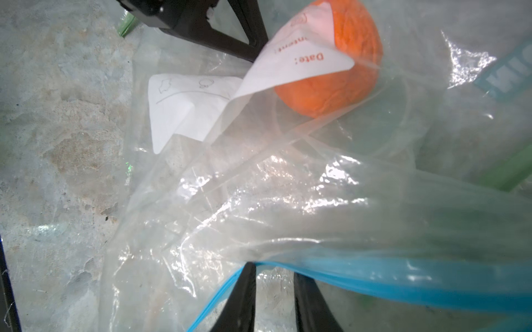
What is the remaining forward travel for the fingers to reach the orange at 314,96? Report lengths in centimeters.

5.3 cm.

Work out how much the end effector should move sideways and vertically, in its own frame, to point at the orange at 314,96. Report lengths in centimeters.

Right 2.5 cm and up 7.2 cm.

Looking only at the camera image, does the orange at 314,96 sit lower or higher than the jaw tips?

Higher.

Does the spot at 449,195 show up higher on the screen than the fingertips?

Yes.

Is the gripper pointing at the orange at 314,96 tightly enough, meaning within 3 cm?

No.

